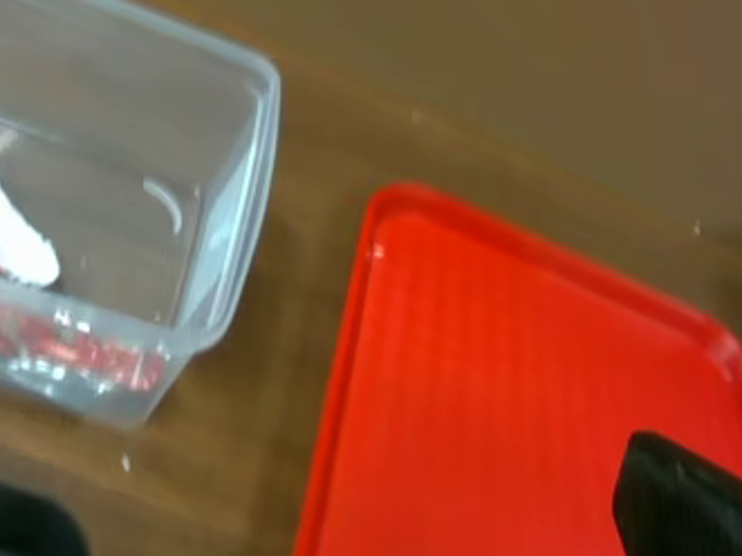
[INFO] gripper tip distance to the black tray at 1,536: 21 centimetres
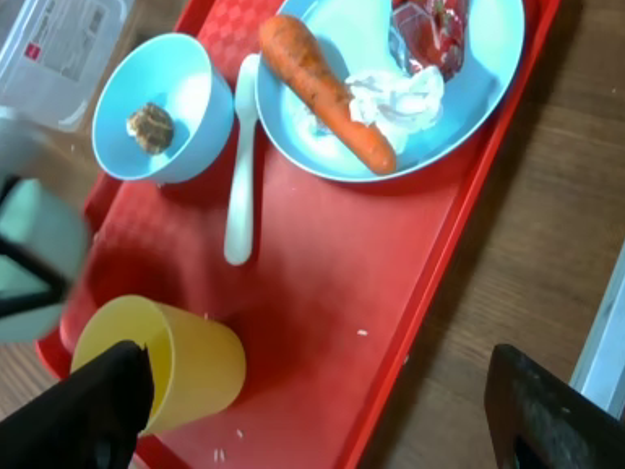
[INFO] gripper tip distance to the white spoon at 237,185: 29 centimetres
